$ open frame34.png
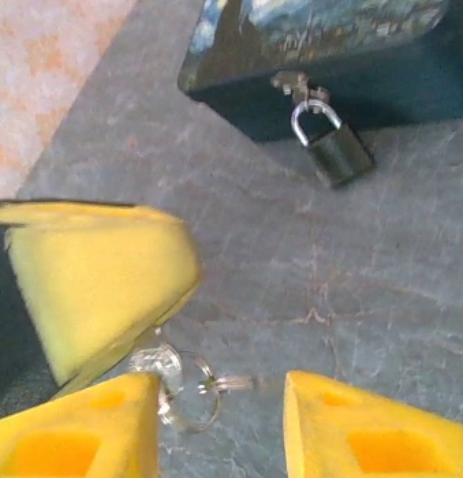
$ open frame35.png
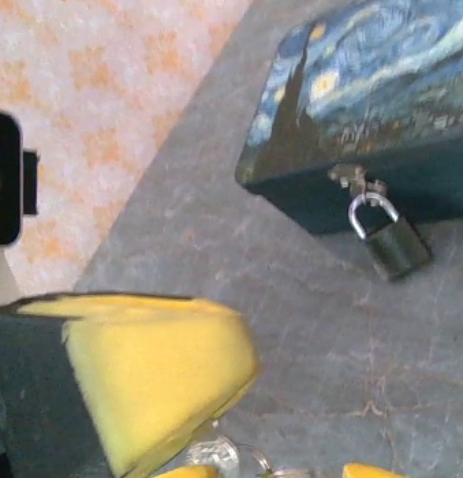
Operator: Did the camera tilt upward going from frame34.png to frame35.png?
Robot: yes
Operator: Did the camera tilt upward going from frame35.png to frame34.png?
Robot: no
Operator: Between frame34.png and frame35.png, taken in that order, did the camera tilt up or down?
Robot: up
